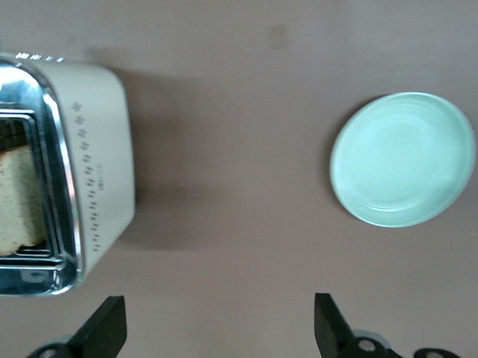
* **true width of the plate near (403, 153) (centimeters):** 20.5
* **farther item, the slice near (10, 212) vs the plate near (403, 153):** plate
